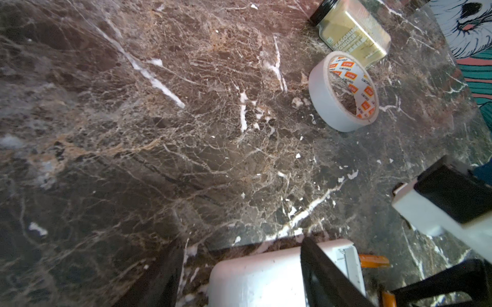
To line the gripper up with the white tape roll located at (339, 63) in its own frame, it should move 0.13 m to the right and 0.08 m up.
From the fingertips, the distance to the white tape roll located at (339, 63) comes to 0.24 m.
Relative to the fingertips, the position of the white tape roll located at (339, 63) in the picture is higher.
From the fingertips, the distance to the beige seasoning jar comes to 0.27 m.
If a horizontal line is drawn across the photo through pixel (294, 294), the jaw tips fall above it.
